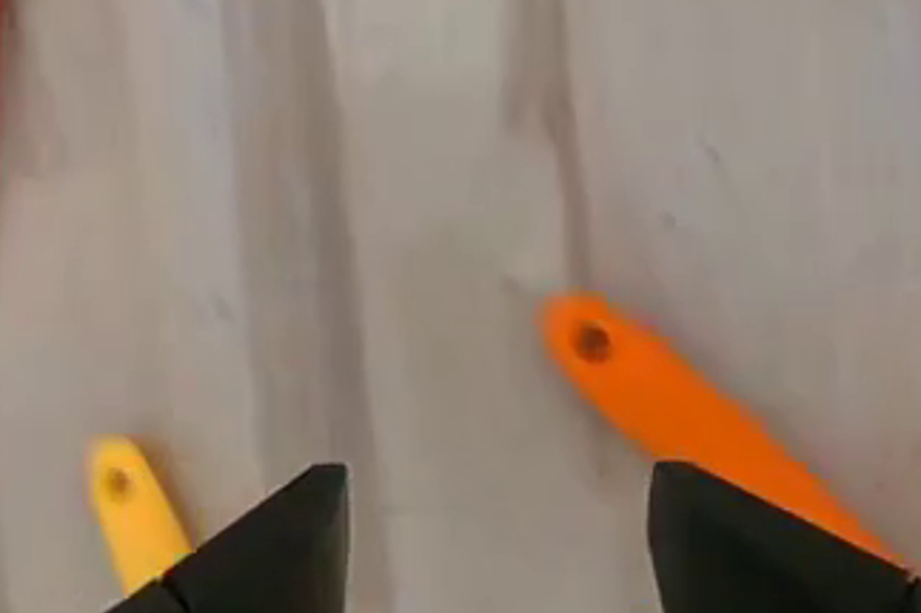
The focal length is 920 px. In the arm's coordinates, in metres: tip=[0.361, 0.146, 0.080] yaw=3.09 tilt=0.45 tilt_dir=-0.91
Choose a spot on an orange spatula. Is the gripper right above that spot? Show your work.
Orange spatula: pixel (702, 429)
Where the gripper would land: (579, 422)
Error right in the image: about 0.024 m
Error up in the image: about 0.000 m
Image right, in the arm's axes = (cos(yaw), sin(yaw)) = (cos(3.09), sin(3.09)) = (-0.999, 0.052)
Image up, in the arm's axes = (-sin(yaw), cos(yaw)) = (-0.052, -0.999)
Move = error right * image right + error up * image up = 0.024 * (-0.999, 0.052) + 0.000 * (-0.052, -0.999) = (-0.024, 0.001) m
Target = tip + move = (0.361, 0.146) + (-0.024, 0.001) = (0.337, 0.147) m
Length of the move = sqrt((-0.024)^2 + 0.001^2) = 0.024 m
Lined up (within 0.02 m)? 0.024 >= 0.02, so no
